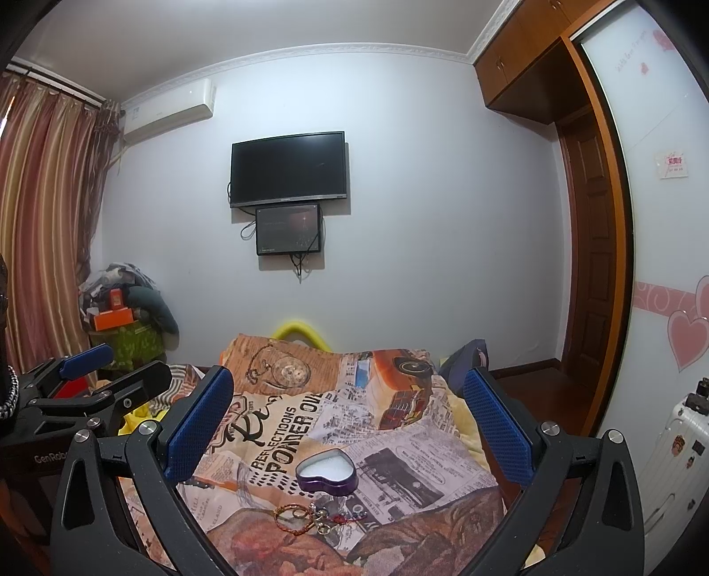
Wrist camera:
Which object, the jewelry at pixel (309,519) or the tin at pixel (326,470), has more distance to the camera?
The tin
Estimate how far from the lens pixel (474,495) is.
About 30.1 centimeters
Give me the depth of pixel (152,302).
About 149.0 centimeters
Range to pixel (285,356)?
About 90.6 centimeters
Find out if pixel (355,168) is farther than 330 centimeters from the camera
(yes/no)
No
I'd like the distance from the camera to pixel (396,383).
About 83.2 centimeters
